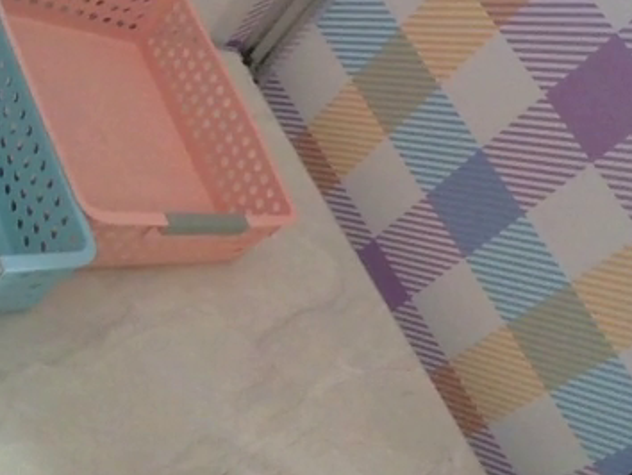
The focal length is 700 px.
| pixel 299,316 range from camera | 26.4 inches |
| depth reading for pixel 63,358 | 19.2 inches |
| camera-to-pixel 179,225 distance | 20.3 inches |
